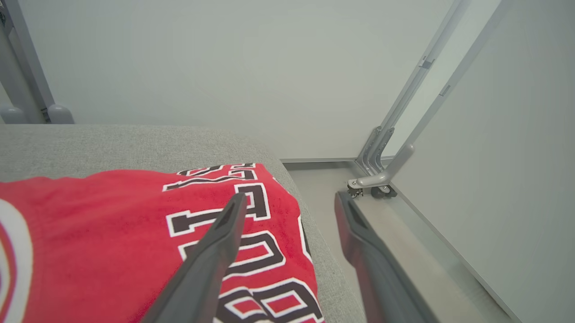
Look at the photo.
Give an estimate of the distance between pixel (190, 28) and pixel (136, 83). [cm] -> around 16.6 centimeters
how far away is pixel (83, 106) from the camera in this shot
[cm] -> around 46.8 centimeters
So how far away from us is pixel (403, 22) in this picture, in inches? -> around 22.4 inches
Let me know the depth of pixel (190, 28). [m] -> around 0.441 meters
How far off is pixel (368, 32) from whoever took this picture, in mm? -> around 562 millimeters
